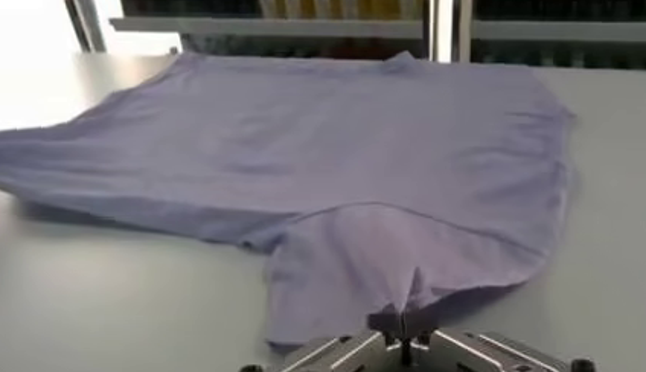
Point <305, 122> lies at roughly 0.58 metres from the camera.
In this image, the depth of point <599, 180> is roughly 0.41 metres.
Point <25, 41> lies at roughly 2.53 metres from the camera.
